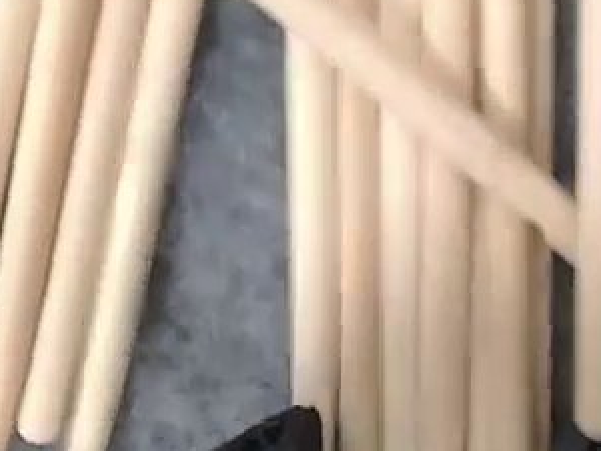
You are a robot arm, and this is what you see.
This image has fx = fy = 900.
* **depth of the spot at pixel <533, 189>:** 98mm
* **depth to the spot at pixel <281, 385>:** 123mm
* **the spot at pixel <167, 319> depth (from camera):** 122mm
